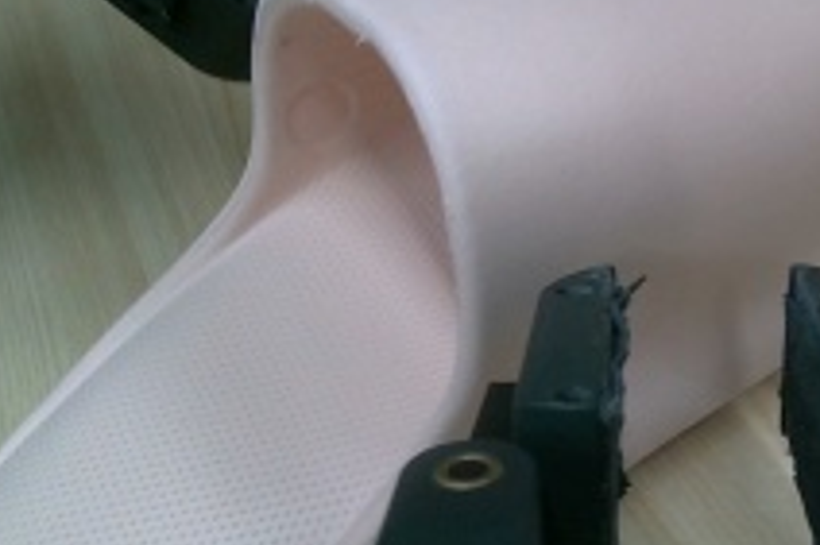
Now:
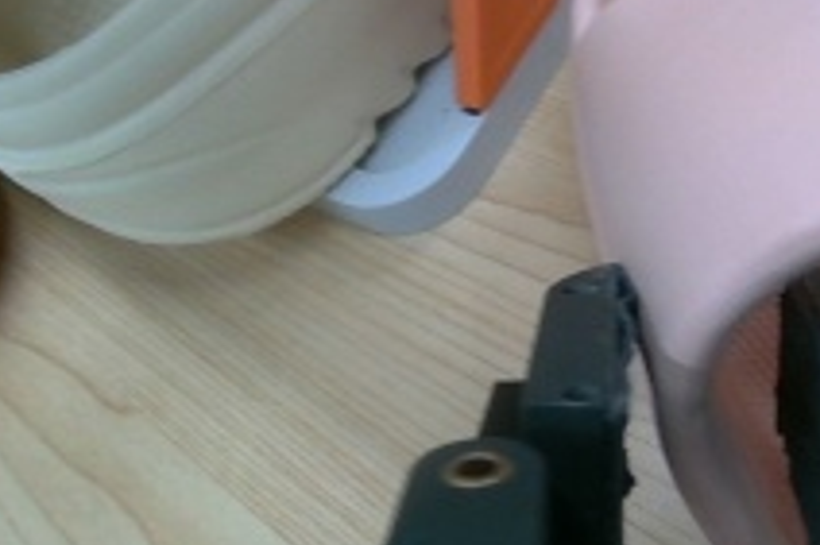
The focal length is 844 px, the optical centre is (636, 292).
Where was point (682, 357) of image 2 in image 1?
moved
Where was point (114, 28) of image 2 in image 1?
out of view
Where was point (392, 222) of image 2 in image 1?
out of view
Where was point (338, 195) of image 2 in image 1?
out of view
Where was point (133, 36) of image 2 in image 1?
out of view
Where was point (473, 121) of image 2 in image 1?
out of view
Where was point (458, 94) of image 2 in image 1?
out of view
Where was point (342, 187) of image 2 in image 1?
out of view
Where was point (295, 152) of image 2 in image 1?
out of view
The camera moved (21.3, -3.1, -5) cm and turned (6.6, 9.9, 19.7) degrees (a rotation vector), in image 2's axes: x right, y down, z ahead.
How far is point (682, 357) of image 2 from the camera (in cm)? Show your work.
Same point in image 1: it moved, so can't triangulate
Depth by eye ~ 8.5 cm
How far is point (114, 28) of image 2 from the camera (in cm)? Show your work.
Same point in image 1: out of view, so can't triangulate
Depth by eye ~ 14.9 cm
